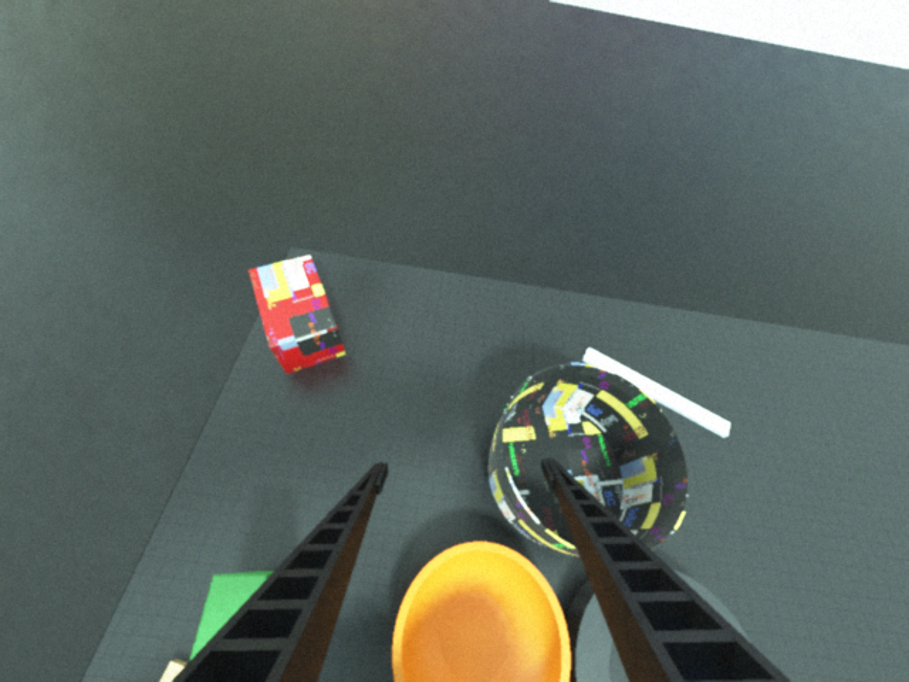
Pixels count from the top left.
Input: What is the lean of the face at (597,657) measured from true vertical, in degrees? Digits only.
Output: 90
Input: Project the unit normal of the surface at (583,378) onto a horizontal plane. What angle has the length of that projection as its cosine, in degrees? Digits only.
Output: 2
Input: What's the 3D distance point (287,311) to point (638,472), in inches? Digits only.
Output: 11.3
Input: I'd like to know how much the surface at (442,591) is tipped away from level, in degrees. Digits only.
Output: 36
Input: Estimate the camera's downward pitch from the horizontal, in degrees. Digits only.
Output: 58
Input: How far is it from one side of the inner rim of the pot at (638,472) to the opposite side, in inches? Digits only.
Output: 4.5
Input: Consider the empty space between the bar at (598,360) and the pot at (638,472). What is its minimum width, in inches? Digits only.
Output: 2.2
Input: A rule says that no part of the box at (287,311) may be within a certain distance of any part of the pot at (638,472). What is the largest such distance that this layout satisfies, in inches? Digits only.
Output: 5.5
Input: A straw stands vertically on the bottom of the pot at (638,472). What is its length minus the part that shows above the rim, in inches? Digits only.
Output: 2.6
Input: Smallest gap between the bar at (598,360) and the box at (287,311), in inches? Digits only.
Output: 8.5
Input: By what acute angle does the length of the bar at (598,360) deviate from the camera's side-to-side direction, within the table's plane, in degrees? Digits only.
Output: 31
